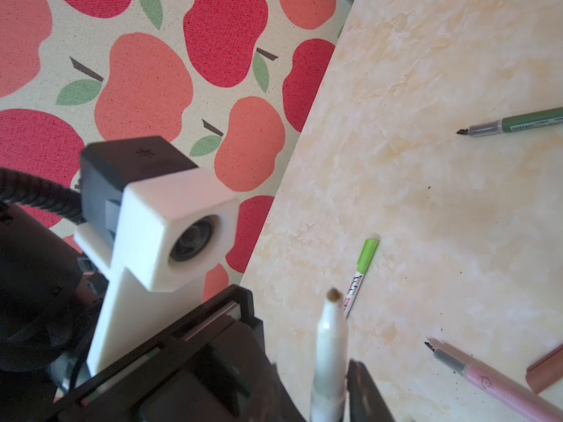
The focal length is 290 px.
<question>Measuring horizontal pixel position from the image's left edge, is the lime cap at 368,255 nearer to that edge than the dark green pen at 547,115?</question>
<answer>yes</answer>
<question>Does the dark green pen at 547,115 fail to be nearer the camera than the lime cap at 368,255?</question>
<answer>no</answer>
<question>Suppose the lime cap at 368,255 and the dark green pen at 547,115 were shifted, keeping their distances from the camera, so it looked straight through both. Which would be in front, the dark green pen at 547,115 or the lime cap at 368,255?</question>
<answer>the dark green pen</answer>
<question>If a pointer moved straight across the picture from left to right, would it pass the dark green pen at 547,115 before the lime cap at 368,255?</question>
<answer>no</answer>
